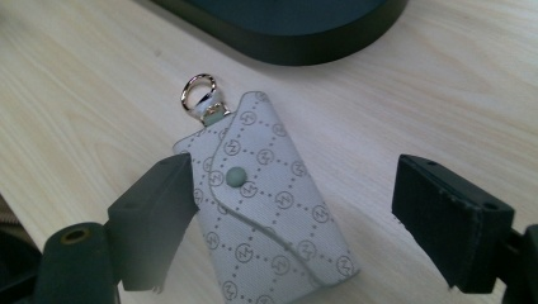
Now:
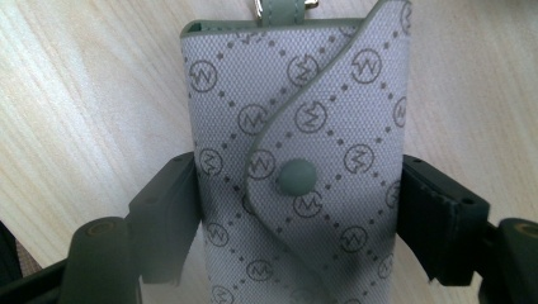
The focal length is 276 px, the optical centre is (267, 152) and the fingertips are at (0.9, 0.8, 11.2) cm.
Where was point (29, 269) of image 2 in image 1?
out of view
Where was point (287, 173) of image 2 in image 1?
[229, 176]
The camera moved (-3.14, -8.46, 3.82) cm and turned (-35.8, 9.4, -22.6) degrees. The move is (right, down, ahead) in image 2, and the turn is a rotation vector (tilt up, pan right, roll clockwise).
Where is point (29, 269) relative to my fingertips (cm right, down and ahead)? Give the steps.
Match in image 1: out of view, so can't triangulate
Depth ≈ 17.0 cm
Right of the camera = (x − centre x) × depth / focal length = (29 − 267) × 17.0 / 276 = -14.7 cm
Down from the camera = (y − centre y) × depth / focal length = (269 − 152) × 17.0 / 276 = 7.2 cm
From the fingertips = (right, down, depth) − fingertips = (-14.7, 7.2, 17.0) − (0.9, 0.8, 11.2) = (-15.6, 6.4, 5.8) cm
Would closing now pinch that exact spot? no
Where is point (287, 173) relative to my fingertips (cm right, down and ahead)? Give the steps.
Match in image 1: (229, 176)
Lens distortion: small
With the camera's turn undone = (229, 176) rotated by (35.8, -9.4, 22.6) degrees = (202, -44)
Shift in y = -44 − 173 = -217 px
Pixels from centre = -44 − 152 = -196 px
Depth = (focal length × move down − pixels from centre × move ahead) / shift = (276 × (-8.46) − (-196) × 3.82) / (-217) = (-2334.96 − (-748.72)) / (-217) = -1586.24 / (-217) = 7.3 cm
Right of the camera = (x − centre x) × depth / focal length = (287 − 267) × 7.3 / 276 = 0.5 cm
Down from the camera = (y − centre y) × depth / focal length = (173 − 152) × 7.3 / 276 = 0.6 cm
From the fingertips = (right, down, depth) − fingertips = (0.5, 0.6, 7.3) − (0.9, 0.8, 11.2) = (-0.4, -0.2, -3.9) cm
Would closing now pinch that exact spot? maybe
